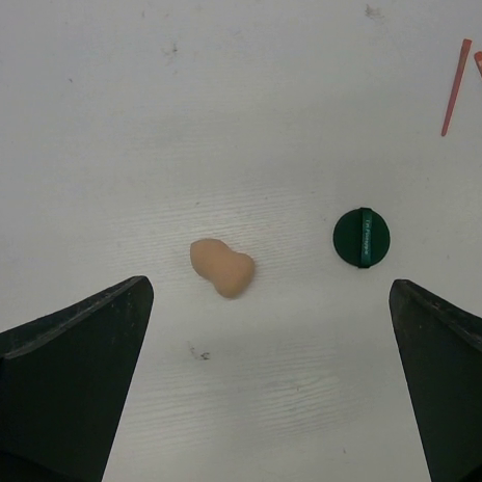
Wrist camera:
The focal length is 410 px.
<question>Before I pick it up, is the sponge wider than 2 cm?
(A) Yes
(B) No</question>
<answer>A</answer>
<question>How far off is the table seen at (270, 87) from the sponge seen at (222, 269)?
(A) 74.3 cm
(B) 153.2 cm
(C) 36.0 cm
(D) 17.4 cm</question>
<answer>D</answer>
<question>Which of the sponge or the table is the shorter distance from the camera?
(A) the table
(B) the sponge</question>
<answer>B</answer>
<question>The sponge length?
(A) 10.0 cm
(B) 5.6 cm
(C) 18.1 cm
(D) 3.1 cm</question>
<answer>B</answer>
